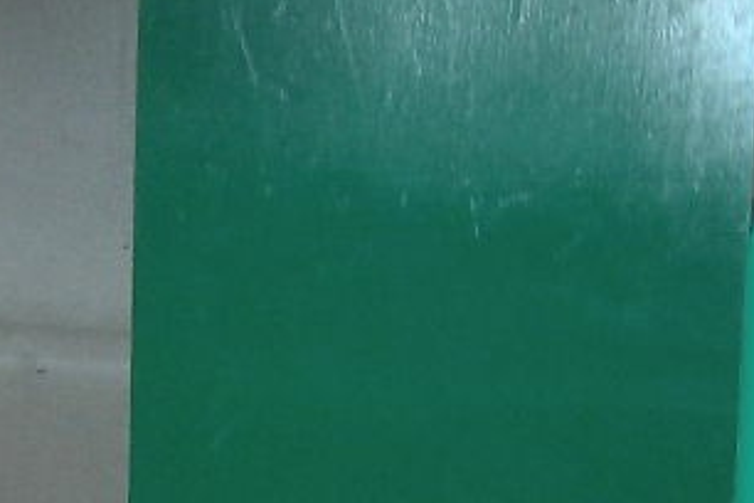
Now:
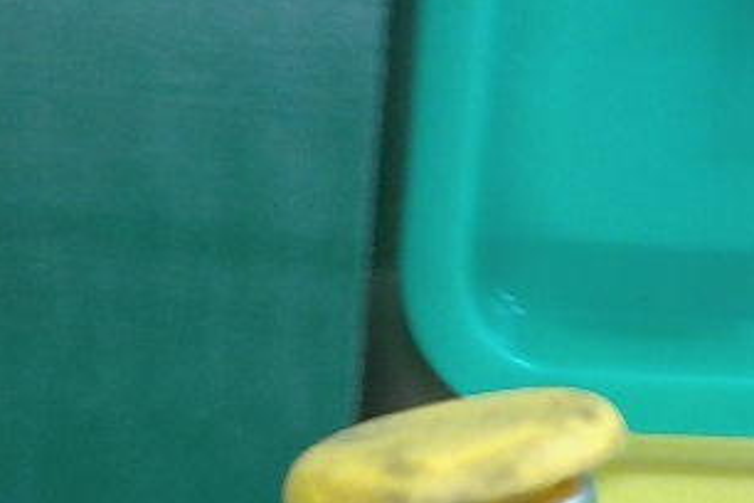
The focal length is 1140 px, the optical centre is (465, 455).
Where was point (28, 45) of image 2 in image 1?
out of view
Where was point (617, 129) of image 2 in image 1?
out of view
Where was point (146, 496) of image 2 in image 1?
out of view
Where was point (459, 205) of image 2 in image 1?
out of view
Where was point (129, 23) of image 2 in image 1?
out of view
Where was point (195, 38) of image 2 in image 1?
out of view
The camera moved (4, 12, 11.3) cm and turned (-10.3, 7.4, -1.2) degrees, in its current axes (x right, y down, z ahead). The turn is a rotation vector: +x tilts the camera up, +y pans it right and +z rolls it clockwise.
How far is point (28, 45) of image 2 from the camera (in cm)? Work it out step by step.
Same point in image 1: out of view, so can't triangulate
Depth ≈ 18.2 cm
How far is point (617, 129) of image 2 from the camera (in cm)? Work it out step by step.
Same point in image 1: out of view, so can't triangulate
Depth ≈ 26.9 cm
